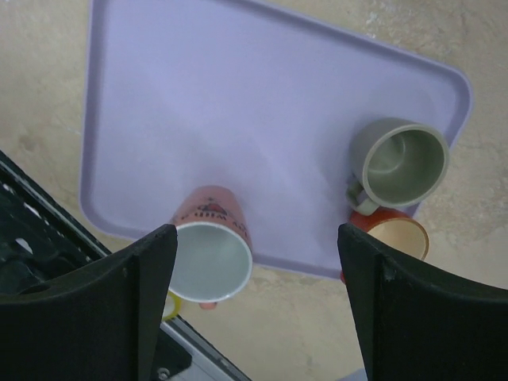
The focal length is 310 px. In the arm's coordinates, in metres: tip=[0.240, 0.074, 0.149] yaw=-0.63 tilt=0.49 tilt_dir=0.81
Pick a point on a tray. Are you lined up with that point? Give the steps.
Tray: at (244, 95)
Where the gripper would land: (247, 151)
Offset right in the image ≈ -0.001 m
Offset up in the image ≈ 0.047 m
Image right, in the arm's axes = (cos(yaw), sin(yaw)) = (cos(-0.63), sin(-0.63)) = (0.808, -0.589)
Image up, in the arm's axes = (-sin(yaw), cos(yaw)) = (0.589, 0.808)
Move = offset right × image right + offset up × image up = -0.001 × (0.808, -0.589) + 0.047 × (0.589, 0.808) = (0.027, 0.039) m
Target = tip + move = (0.240, 0.074) + (0.027, 0.039) = (0.267, 0.113) m
Distance to move = √(0.027² + 0.039²) = 0.047 m
Lined up (within 0.02 m)? 0.047 ≥ 0.02, so no
